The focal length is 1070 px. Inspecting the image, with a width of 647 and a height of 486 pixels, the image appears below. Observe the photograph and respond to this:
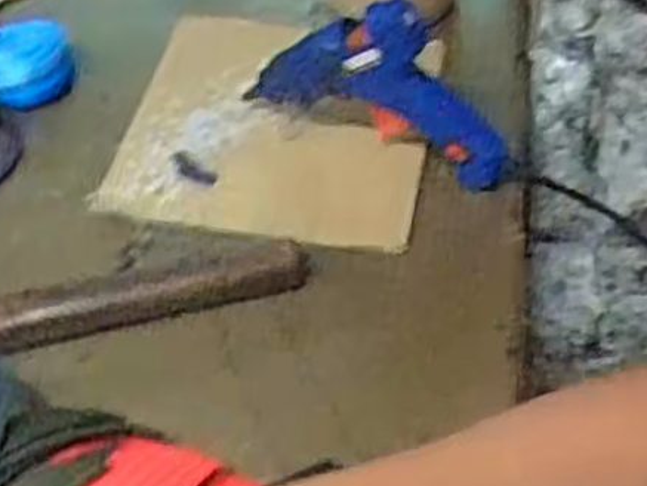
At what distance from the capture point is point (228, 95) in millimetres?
589

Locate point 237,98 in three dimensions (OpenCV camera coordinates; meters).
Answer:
(-0.047, -0.080, 0.587)

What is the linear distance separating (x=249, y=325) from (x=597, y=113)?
0.23 metres

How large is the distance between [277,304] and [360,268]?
4.4 cm

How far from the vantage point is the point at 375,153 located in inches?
22.02

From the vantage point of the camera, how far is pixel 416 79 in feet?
1.69

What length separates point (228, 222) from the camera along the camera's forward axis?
52.4cm

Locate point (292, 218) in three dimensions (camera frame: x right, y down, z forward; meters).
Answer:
(-0.015, -0.012, 0.527)

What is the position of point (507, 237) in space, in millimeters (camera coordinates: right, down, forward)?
(90, -3, 520)

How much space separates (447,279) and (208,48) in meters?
0.20

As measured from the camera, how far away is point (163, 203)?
53.9cm

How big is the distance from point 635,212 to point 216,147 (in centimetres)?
22.0

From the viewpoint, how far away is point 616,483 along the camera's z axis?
0.36m

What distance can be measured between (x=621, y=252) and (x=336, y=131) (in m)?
0.17

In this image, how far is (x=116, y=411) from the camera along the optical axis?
0.46m

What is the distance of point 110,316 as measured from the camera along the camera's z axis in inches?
18.92

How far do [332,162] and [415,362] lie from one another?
13.1 centimetres

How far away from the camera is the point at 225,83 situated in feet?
1.95
